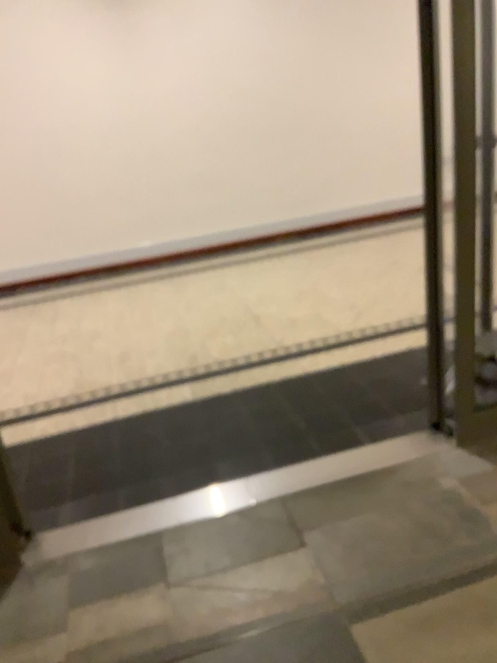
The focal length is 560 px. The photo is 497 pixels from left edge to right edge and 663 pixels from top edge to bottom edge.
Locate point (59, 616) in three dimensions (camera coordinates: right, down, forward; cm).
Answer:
(-56, 87, 168)

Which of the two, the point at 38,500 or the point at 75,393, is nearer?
the point at 38,500

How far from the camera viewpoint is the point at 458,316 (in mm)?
2012

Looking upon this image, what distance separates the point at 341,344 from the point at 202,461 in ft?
4.20

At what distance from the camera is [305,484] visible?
2094mm

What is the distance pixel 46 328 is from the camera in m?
4.28

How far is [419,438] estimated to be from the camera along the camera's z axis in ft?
7.56

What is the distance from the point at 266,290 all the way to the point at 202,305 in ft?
1.75

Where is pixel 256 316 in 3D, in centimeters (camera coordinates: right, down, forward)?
(6, -6, 392)

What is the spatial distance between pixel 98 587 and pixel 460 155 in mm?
1829

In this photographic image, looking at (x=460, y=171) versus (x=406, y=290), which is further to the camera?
(x=406, y=290)

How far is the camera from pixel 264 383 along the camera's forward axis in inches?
116

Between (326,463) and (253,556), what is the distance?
519mm

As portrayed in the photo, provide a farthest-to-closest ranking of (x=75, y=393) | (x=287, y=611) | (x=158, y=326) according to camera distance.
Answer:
(x=158, y=326) → (x=75, y=393) → (x=287, y=611)

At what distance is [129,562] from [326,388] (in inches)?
51.7

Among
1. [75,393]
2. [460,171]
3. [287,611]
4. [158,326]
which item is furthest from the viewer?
[158,326]

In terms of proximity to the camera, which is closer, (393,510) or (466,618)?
(466,618)

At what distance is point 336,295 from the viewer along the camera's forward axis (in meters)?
4.11

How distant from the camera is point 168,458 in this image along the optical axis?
7.85ft

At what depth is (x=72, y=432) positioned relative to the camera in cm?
271

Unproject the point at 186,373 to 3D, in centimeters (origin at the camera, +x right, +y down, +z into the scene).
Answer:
(-35, 28, 318)

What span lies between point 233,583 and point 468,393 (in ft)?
3.60

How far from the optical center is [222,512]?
6.59 feet
